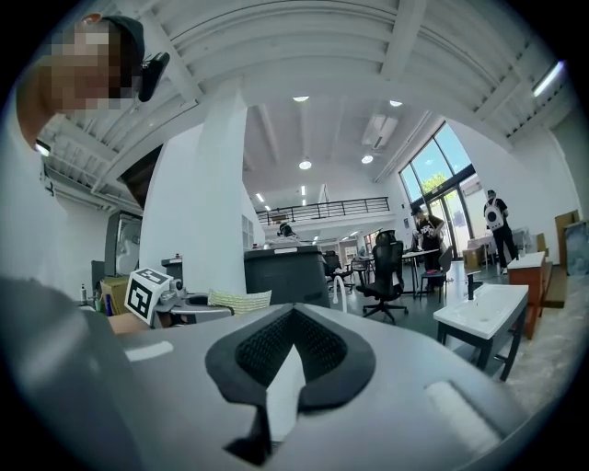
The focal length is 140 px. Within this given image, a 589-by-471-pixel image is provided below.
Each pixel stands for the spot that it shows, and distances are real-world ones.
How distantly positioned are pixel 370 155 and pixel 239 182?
6330 millimetres

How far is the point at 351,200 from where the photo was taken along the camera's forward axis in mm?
6351

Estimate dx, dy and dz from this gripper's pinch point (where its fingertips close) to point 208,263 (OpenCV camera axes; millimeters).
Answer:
(-364, 63, 429)

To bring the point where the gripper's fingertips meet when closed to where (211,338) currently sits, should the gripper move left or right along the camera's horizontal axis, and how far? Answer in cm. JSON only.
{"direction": "left", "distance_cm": 3.4}

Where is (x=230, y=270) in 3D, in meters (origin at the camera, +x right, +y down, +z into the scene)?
(-0.292, 0.157, 0.591)

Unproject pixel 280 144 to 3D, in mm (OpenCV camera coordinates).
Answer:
(-634, -4072, 5470)

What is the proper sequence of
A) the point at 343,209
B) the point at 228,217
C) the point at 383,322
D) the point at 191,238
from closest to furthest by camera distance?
the point at 191,238 < the point at 228,217 < the point at 383,322 < the point at 343,209

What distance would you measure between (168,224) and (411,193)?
7.593 meters

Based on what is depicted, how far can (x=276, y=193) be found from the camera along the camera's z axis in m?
6.489

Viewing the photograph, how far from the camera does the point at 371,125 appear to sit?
3.722 m

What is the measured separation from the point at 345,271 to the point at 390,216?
4.666 metres

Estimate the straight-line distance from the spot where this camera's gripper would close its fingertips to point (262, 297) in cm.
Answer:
16.5

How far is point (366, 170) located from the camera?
6.349m

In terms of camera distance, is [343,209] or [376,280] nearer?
[376,280]

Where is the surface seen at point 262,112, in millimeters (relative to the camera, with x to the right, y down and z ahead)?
(-1144, -4469, 3939)

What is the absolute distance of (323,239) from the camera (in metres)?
7.420

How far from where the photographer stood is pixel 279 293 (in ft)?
2.517

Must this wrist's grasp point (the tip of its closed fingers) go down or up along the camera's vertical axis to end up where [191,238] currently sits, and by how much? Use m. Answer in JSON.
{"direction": "up", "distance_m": 0.043}

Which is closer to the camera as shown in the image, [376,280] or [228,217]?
[228,217]

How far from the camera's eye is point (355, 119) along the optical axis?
3914 millimetres

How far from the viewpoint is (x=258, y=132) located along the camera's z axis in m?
4.896

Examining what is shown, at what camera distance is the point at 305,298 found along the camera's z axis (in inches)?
30.99

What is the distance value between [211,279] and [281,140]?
641.5 centimetres

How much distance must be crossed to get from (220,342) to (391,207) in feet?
26.298

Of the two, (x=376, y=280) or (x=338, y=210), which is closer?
(x=376, y=280)

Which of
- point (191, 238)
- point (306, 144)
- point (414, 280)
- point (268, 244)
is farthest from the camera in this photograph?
point (306, 144)

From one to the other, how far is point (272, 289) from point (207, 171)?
2.401 ft
